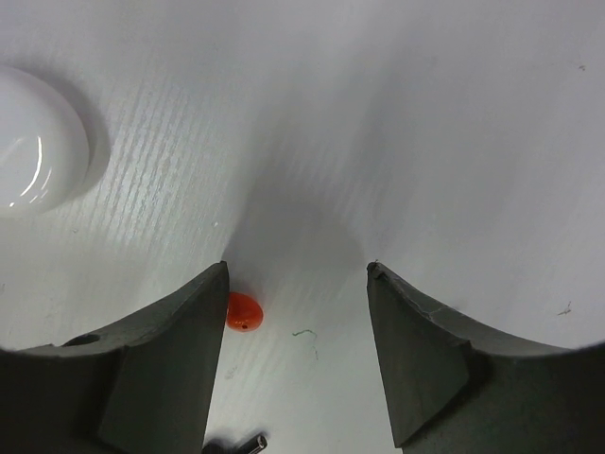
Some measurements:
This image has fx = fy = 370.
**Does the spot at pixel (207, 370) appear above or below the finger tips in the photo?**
below

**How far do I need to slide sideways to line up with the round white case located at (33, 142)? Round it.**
left by 8 centimetres

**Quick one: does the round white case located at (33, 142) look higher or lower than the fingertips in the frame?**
higher

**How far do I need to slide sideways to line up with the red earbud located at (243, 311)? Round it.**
left by 2 centimetres

